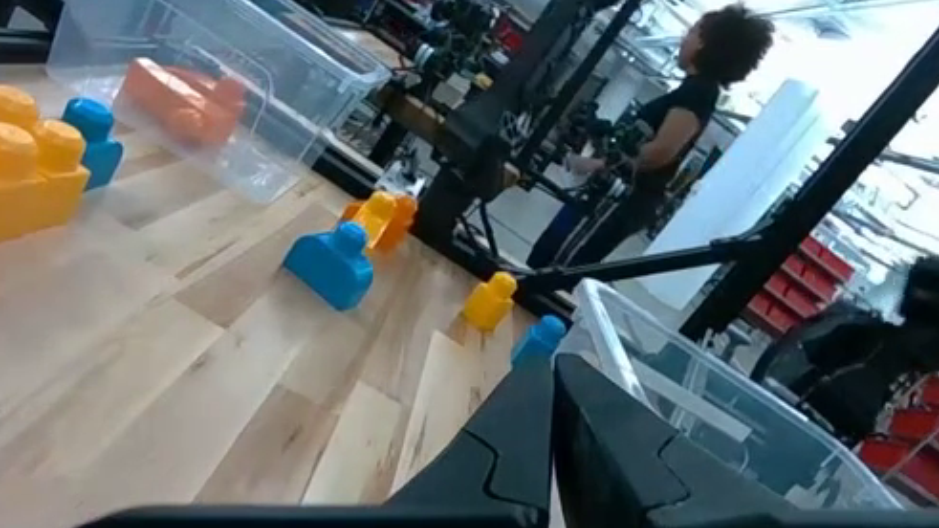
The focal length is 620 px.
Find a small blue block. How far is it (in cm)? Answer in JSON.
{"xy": [327, 261], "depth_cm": 49.1}
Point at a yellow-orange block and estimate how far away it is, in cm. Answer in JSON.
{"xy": [488, 303], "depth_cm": 64.0}
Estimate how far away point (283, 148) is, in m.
0.550
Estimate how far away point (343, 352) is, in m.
0.447
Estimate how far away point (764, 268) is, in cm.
76.4
